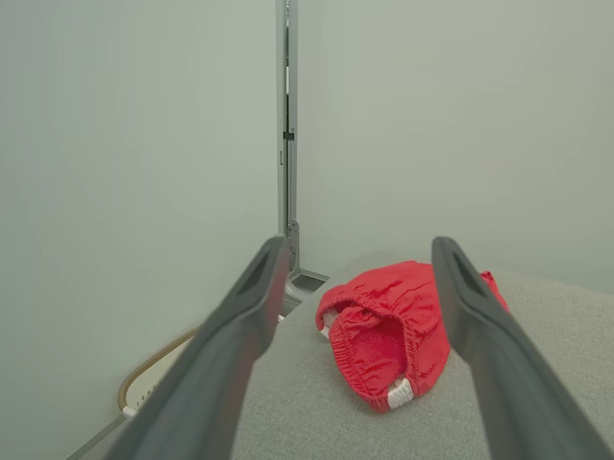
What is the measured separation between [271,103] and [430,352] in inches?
26.53

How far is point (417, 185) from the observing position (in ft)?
2.848

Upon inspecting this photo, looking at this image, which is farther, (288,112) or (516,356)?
(288,112)

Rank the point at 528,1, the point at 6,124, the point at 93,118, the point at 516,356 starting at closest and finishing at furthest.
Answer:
the point at 516,356, the point at 6,124, the point at 93,118, the point at 528,1

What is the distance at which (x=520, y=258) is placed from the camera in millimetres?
791

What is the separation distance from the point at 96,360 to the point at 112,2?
529mm

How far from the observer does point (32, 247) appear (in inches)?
19.14

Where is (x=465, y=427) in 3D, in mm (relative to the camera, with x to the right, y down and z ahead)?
(132, 166, 288)

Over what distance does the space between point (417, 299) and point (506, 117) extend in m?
0.550

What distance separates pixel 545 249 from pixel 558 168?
18.2cm

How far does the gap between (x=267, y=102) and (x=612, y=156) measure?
725 millimetres

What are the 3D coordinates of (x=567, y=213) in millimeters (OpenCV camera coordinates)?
(555, -35, 714)

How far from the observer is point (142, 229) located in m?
0.621

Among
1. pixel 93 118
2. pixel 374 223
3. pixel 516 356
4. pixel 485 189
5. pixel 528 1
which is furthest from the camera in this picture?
pixel 374 223

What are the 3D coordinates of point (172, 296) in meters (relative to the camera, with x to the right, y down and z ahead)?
(-0.252, 0.126, 0.710)

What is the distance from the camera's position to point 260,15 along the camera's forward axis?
74.6 centimetres

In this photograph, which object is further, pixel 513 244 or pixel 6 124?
pixel 513 244

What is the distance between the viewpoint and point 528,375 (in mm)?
61

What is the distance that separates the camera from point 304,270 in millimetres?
1136

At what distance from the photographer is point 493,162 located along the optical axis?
2.492ft

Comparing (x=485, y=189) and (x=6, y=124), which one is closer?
(x=6, y=124)

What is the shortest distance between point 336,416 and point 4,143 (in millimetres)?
471

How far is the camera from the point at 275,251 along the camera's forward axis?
0.318 feet
